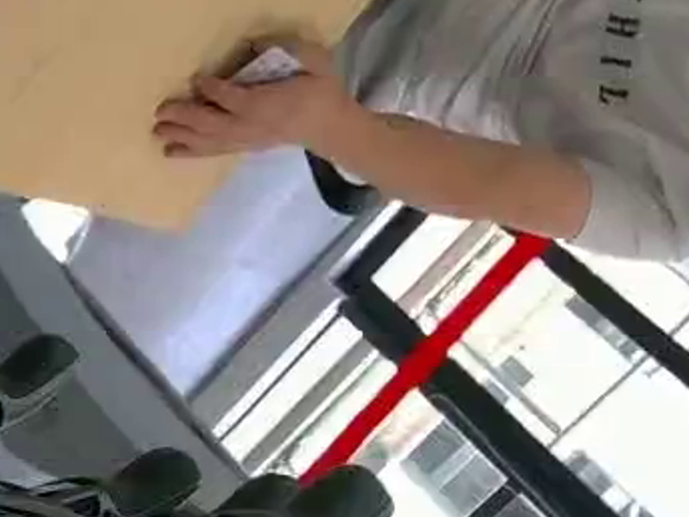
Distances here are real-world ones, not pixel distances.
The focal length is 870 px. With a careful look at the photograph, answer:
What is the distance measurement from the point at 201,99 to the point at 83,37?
0.154 metres

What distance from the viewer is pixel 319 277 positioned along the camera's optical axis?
3.552 metres

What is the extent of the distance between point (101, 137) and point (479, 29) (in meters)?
0.577

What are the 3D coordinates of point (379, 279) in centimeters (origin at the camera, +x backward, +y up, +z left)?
(-379.1, -9.0, -13.0)

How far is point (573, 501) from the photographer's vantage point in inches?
127.38

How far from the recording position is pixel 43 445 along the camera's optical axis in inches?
53.79

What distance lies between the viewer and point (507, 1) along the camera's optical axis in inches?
40.42

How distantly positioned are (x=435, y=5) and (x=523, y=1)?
9.4cm

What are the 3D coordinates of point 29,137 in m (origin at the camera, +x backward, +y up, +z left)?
(-0.529, 0.078, 0.201)

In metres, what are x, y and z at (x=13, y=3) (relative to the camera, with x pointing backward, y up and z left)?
(-0.445, 0.139, 0.178)

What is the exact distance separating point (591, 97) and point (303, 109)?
0.434 m

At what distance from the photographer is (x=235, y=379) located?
361.9 cm

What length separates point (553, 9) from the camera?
1032 millimetres

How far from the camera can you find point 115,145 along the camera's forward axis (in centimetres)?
61.0

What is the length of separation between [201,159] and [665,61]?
52.4 centimetres

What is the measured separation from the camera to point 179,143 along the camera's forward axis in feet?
2.157

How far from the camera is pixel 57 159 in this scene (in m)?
0.569
